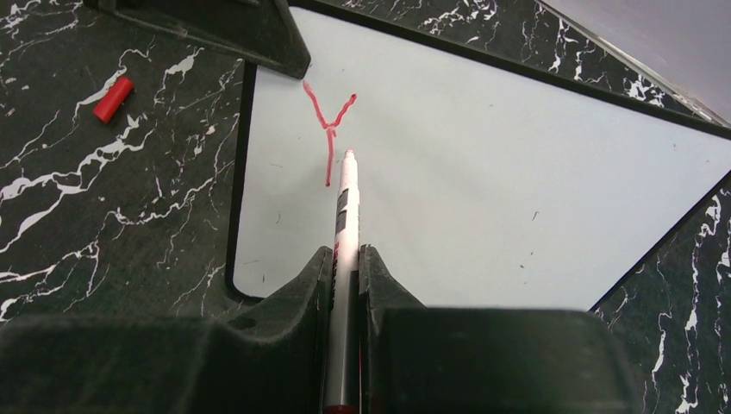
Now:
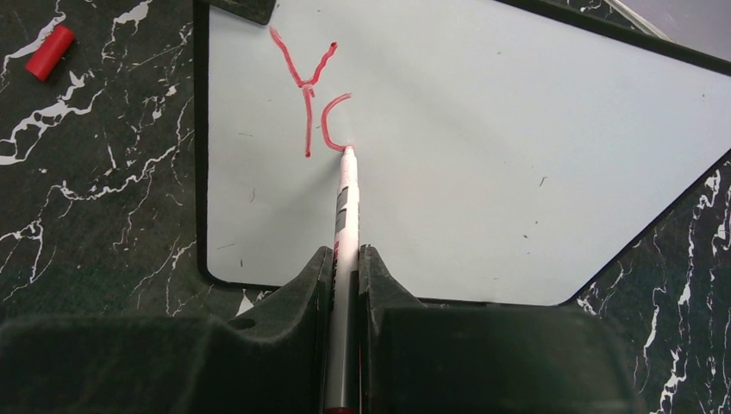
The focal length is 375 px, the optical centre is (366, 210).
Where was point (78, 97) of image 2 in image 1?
[133, 136]
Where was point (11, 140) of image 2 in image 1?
[77, 172]
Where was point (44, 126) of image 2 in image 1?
[104, 161]
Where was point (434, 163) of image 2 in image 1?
[440, 192]
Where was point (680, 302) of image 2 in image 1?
[687, 327]
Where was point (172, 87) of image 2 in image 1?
[212, 127]
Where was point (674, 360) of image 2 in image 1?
[684, 385]
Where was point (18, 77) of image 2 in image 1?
[86, 120]
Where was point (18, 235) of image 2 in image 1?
[79, 254]
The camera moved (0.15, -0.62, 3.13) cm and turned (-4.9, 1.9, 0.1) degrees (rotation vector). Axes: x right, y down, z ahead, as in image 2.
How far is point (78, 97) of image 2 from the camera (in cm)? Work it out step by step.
In image 1: (133, 136)
Lens distortion: small
Corrected for the turn = (133, 136) rotated by (4.9, -1.9, -0.1) degrees = (110, 100)
Shift in x = 110 - 78 = 32 px
Pixels from centre = 110 - 366 = -256 px
Depth = (focal length * move right - pixels from centre * move ahead) / shift = (375 * 0.15 - (-256) * 3.13) / 32 = (56.25 - (-801.28)) / 32 = 857.53 / 32 = 26.8 cm
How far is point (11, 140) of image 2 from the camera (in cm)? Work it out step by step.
In image 1: (77, 172)
Lens distortion: small
Corrected for the turn = (77, 172) rotated by (4.9, -1.9, -0.1) degrees = (53, 138)
Shift in x = 53 - 11 = 42 px
Pixels from centre = 53 - 366 = -313 px
Depth = (focal length * move right - pixels from centre * move ahead) / shift = (375 * 0.15 - (-313) * 3.13) / 42 = (56.25 - (-979.69)) / 42 = 1035.94 / 42 = 24.7 cm
